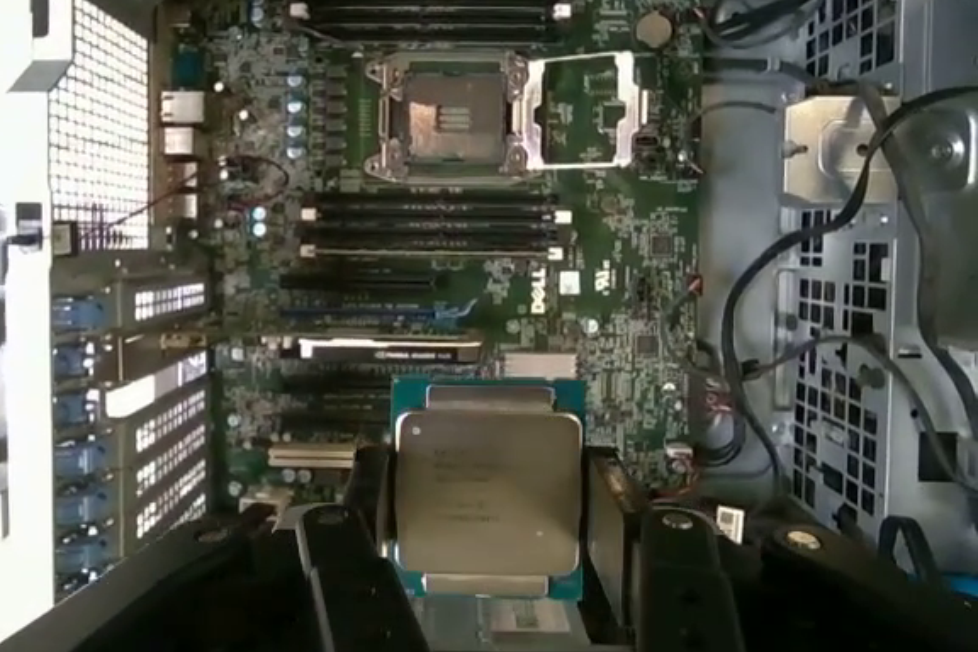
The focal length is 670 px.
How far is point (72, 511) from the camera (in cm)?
26.9
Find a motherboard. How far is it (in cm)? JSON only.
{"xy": [452, 191], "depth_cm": 39.3}
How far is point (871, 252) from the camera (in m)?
0.33
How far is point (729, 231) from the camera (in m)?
0.41
